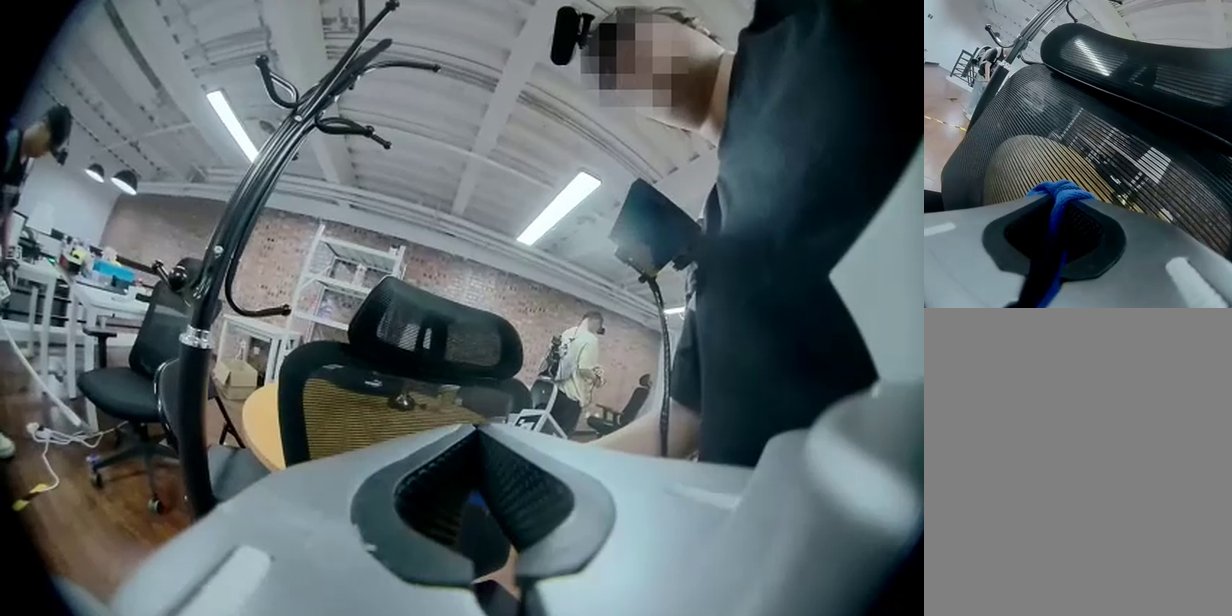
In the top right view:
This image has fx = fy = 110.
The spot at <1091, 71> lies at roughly 14 cm from the camera.
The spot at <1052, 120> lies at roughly 16 cm from the camera.
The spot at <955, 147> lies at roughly 83 cm from the camera.
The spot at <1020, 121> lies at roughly 18 cm from the camera.
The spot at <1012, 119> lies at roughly 19 cm from the camera.
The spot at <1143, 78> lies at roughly 11 cm from the camera.
